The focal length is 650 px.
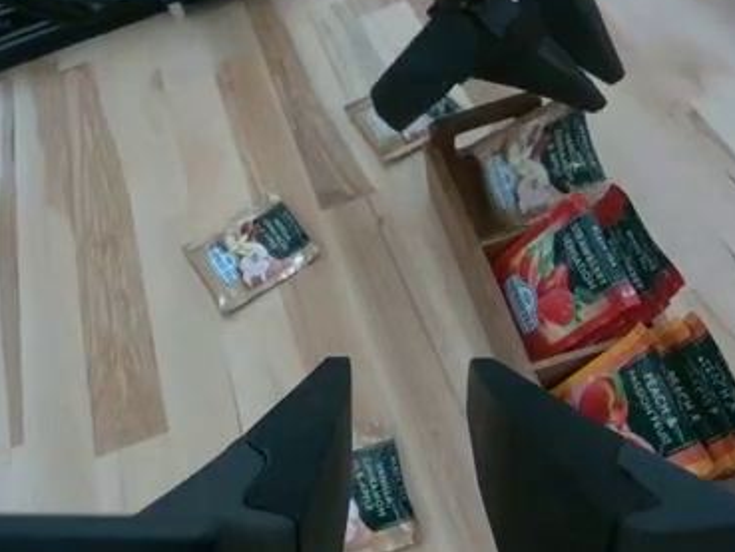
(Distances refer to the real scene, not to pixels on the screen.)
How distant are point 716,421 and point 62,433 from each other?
354 mm

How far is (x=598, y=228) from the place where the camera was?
0.328m

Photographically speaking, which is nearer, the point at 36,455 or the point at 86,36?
the point at 36,455

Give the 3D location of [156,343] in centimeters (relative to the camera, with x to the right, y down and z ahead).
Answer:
(-13.6, 4.3, 41.2)

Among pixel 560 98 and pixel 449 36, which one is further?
pixel 560 98

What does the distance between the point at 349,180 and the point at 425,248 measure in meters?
0.080

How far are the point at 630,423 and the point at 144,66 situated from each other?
1.572ft

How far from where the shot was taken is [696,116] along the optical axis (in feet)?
1.448

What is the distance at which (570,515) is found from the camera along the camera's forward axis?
0.226ft

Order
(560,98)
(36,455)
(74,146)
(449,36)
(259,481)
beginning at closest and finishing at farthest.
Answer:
(259,481)
(449,36)
(560,98)
(36,455)
(74,146)

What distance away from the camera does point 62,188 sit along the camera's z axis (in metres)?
0.496

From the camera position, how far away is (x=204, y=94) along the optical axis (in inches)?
20.73

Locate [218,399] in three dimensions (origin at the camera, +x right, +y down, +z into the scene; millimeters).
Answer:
(-90, 74, 386)

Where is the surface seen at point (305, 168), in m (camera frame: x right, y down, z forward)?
(-0.045, -0.078, 0.470)

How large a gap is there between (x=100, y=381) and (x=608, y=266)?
30.7cm

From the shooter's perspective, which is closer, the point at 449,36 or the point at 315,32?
the point at 449,36

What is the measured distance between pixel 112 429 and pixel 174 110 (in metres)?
0.265

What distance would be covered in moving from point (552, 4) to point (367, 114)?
172 mm

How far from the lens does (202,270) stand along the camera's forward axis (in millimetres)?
433

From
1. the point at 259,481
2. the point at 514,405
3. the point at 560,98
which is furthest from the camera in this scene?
the point at 560,98

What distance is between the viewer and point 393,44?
52.4 centimetres

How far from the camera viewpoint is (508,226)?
0.375 metres

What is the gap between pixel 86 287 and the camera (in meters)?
0.443
